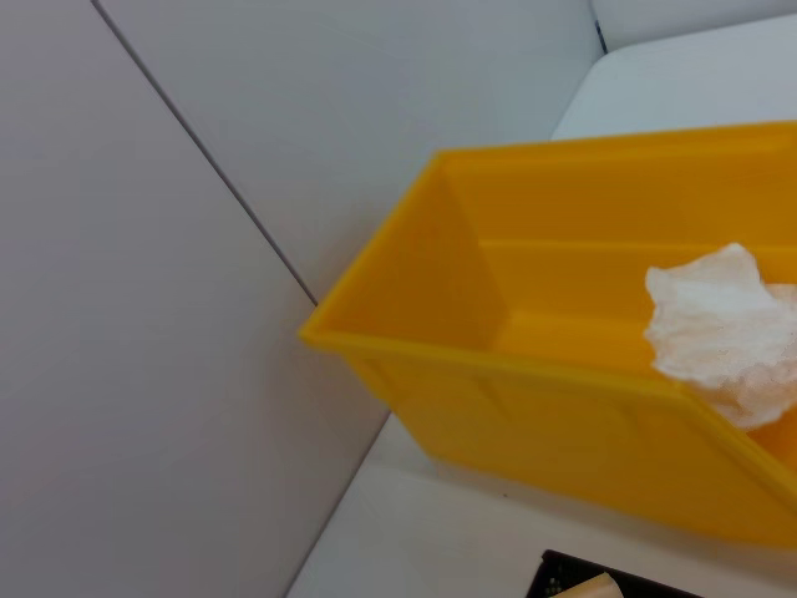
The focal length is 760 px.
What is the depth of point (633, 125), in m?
0.572
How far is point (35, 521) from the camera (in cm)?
30.3
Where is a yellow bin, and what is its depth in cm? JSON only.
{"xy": [491, 314], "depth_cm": 45.4}
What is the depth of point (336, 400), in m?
0.433
